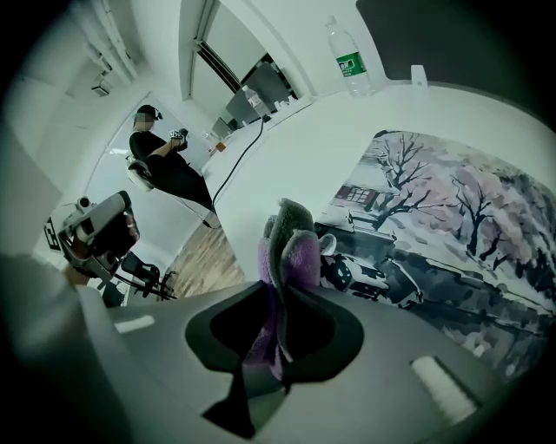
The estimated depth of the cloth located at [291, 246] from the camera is 0.105 m.
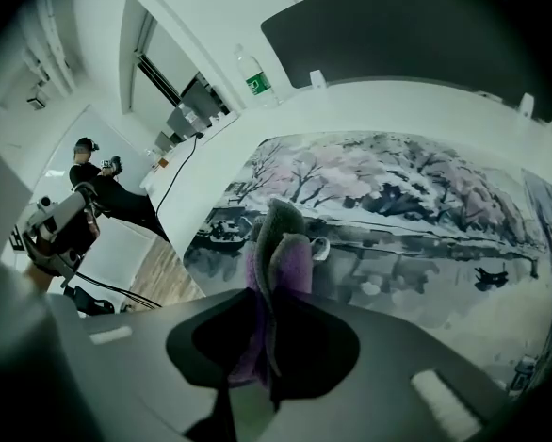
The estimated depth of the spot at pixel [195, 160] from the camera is 0.484 m.
